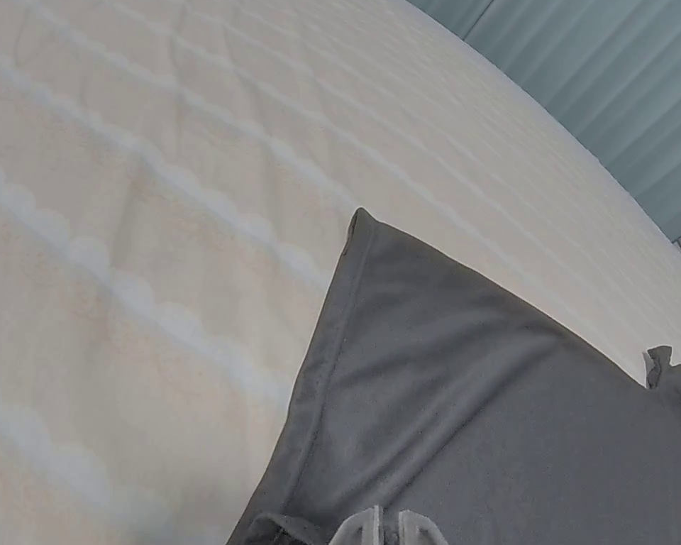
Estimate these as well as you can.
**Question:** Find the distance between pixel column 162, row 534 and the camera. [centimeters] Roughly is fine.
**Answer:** About 11 centimeters.

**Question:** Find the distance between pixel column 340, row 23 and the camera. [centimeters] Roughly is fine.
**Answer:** About 56 centimeters.

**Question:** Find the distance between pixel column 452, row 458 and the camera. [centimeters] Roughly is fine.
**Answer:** About 18 centimeters.

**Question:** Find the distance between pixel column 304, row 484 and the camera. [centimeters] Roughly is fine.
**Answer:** About 14 centimeters.

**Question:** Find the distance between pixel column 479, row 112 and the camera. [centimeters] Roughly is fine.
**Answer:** About 58 centimeters.

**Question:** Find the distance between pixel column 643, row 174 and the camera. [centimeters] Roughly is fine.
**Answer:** About 128 centimeters.

